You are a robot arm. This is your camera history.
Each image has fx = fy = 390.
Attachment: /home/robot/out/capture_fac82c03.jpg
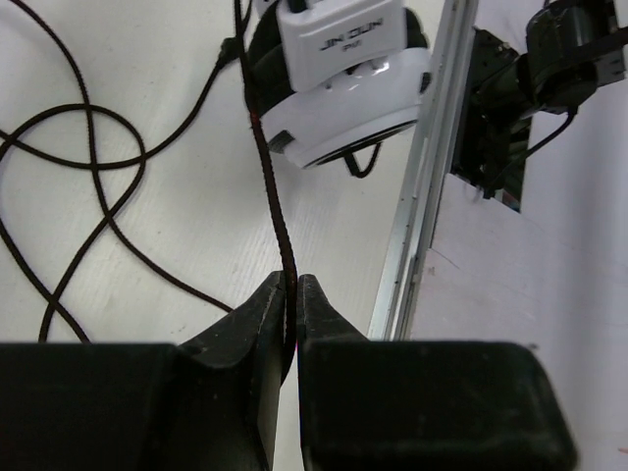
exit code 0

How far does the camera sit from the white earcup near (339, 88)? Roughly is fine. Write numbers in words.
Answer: seventeen centimetres
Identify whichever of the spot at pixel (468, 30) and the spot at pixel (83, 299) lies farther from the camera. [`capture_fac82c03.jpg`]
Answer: the spot at pixel (468, 30)
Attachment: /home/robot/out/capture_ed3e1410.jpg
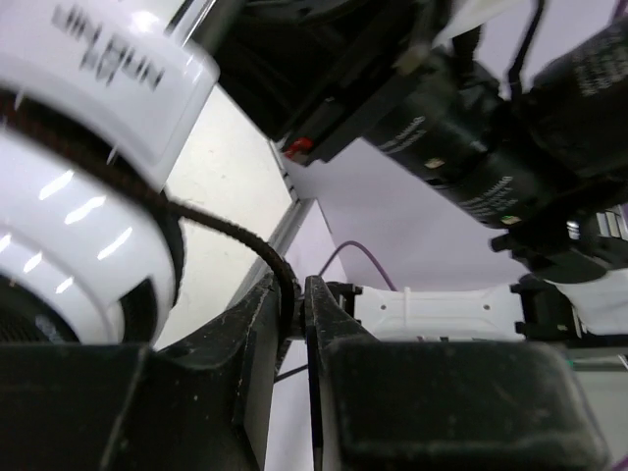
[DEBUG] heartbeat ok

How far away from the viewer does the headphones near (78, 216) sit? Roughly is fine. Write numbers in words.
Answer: nine centimetres
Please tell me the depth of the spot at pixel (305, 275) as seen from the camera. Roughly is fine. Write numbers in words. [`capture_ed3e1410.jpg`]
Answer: seventy-two centimetres
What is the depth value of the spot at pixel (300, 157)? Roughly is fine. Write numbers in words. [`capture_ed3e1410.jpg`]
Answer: twenty centimetres
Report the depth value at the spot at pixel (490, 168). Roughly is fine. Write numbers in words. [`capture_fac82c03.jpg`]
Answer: forty-four centimetres
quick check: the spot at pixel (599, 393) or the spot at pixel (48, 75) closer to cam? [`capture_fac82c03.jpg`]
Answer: the spot at pixel (48, 75)
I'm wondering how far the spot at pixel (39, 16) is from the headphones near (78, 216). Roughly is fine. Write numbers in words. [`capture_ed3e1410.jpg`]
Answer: four centimetres
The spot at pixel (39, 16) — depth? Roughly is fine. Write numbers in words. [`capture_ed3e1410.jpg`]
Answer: eight centimetres
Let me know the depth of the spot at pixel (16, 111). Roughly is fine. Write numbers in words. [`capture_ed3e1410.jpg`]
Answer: nine centimetres
